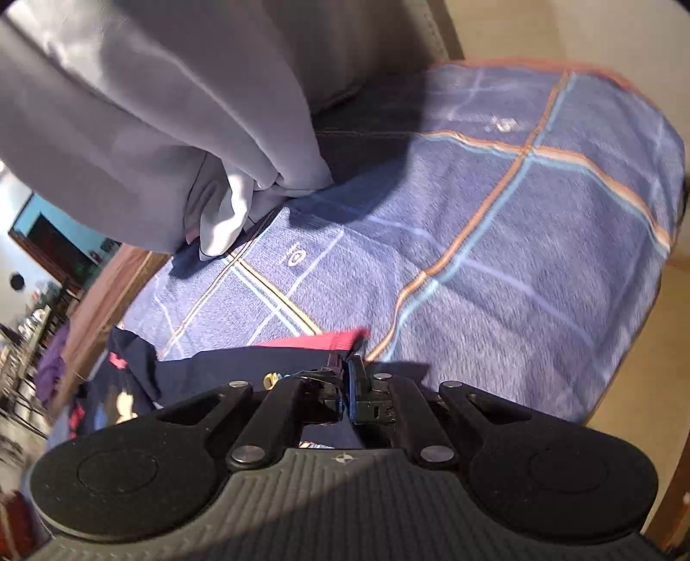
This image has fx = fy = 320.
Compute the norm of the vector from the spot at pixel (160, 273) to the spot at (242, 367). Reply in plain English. They're about 40.8 centimetres apart.
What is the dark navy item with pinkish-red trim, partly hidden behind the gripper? A piece of clothing
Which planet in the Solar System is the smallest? Mercury
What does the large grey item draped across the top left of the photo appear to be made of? Fabric
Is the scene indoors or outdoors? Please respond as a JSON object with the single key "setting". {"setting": "indoors"}
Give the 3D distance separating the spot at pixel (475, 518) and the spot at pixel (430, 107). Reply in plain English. Somewhere around 52.1 centimetres.
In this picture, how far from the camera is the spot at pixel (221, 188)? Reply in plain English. Approximately 49.5 centimetres.
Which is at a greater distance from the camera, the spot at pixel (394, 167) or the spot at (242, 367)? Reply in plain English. The spot at pixel (394, 167) is deeper.
